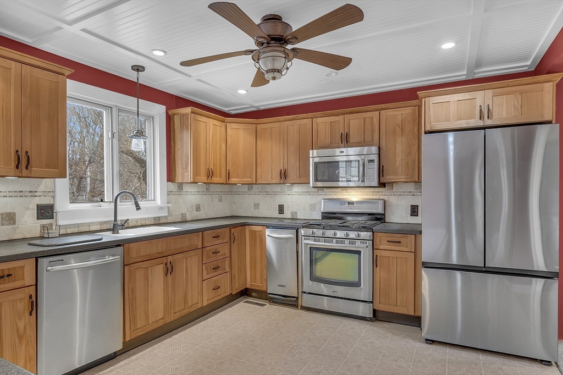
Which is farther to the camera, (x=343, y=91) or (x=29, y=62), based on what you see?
(x=343, y=91)

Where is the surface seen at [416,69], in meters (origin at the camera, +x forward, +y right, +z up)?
(3.39, 1.37, 1.21)

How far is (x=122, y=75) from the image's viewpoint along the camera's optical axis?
347 cm

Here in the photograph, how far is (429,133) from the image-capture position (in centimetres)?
308

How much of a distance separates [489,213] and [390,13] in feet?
5.81

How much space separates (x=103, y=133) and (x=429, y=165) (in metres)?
3.21

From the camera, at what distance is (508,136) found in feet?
8.88

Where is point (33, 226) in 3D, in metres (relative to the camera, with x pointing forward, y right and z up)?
(2.75, -2.05, -0.32)

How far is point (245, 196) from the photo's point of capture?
16.6 feet

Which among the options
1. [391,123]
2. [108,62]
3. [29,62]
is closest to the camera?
[29,62]

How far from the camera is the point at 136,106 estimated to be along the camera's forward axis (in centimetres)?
365

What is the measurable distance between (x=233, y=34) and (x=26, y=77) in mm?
1537

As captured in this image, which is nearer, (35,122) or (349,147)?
(35,122)

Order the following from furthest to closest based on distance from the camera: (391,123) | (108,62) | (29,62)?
(391,123) > (108,62) > (29,62)

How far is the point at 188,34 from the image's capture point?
104 inches

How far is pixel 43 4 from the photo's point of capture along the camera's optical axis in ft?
7.22

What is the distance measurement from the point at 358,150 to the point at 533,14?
6.22 ft

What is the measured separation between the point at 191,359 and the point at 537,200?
3016 millimetres

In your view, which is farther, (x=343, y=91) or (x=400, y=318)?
(x=343, y=91)

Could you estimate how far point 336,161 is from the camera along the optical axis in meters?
3.95

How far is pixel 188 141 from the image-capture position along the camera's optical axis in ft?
12.9

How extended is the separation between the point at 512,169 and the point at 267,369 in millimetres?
2497

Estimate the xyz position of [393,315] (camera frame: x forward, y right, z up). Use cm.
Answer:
(342, 115, -131)
